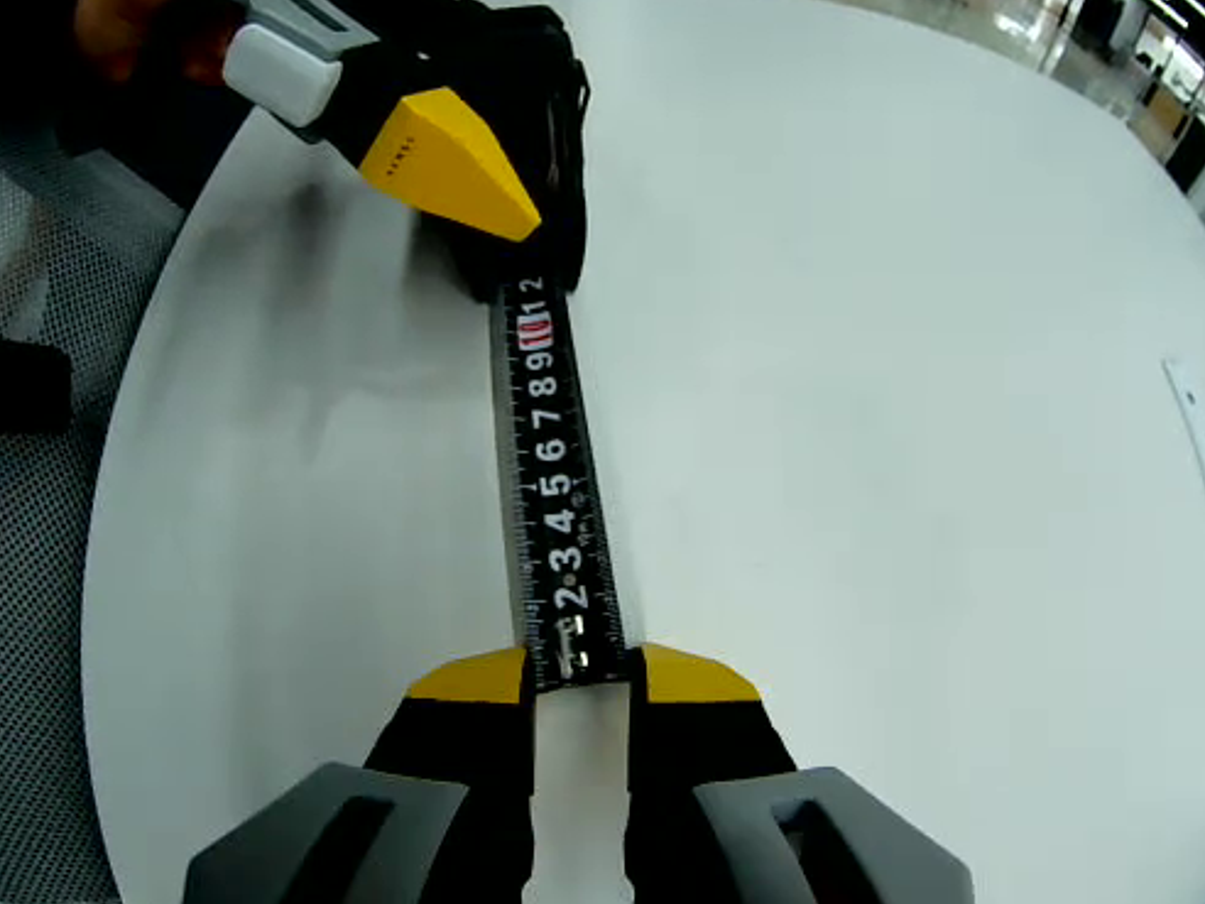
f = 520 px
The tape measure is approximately two centimetres in width.
